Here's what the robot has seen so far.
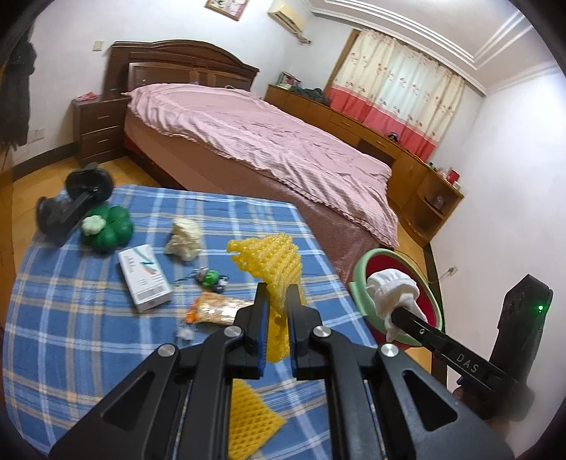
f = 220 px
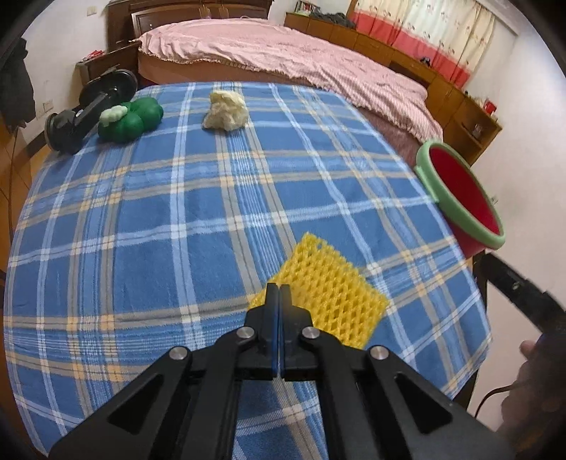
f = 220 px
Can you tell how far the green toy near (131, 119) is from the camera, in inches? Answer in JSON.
{"result_in": 7.5}
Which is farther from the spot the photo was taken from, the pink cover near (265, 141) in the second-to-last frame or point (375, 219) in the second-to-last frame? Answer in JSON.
{"result": "pink cover near (265, 141) in the second-to-last frame"}
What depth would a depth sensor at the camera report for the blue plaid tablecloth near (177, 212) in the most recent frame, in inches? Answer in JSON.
{"result_in": 6.6}
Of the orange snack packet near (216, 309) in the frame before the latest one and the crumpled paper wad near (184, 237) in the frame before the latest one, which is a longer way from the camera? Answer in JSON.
{"result": "crumpled paper wad"}
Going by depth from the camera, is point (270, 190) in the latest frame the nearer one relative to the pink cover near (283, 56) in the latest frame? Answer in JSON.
{"result": true}
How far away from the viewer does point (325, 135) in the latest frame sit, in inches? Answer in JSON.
{"result_in": 11.1}
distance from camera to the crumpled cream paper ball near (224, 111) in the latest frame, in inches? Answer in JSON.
{"result_in": 8.7}
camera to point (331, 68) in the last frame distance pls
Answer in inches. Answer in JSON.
{"result_in": 29.0}
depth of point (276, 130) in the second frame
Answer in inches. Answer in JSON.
{"result_in": 10.3}
